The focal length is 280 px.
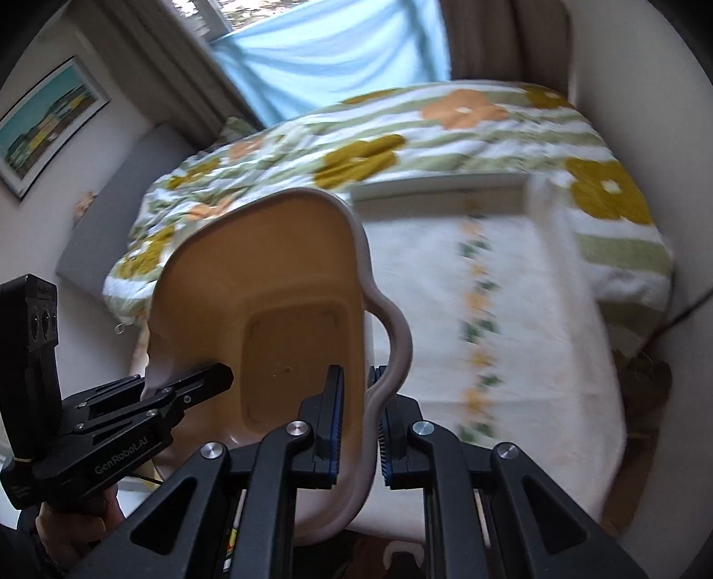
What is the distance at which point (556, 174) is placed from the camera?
53.4cm

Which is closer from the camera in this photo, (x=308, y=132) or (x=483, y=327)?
(x=483, y=327)

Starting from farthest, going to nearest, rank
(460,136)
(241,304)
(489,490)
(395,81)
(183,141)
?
1. (183,141)
2. (395,81)
3. (460,136)
4. (241,304)
5. (489,490)

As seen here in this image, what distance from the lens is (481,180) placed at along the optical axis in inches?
12.55

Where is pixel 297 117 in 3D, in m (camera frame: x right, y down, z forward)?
(-0.274, -0.819, 1.113)

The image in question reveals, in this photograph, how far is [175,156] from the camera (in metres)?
1.30

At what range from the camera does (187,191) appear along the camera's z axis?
3.377 ft

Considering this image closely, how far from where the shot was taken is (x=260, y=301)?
0.18 m

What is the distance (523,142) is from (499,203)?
0.55 metres

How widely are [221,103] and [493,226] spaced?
1724 mm

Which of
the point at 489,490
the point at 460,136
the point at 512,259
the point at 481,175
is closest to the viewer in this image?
the point at 489,490

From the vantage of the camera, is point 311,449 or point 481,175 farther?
point 481,175

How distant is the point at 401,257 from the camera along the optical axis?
13.02 inches

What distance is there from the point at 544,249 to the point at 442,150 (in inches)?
22.03

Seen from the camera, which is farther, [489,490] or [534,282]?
[534,282]

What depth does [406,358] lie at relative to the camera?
7.7cm

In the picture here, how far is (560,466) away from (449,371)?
14.9cm

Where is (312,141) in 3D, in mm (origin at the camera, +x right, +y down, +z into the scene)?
(-170, -585, 971)

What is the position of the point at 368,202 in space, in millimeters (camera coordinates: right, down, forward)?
(18, -126, 389)

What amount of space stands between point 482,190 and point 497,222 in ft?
0.18

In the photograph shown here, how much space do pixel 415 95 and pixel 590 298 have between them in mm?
1071

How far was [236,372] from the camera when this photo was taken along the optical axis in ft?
0.58

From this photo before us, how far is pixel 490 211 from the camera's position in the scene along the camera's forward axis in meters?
0.32
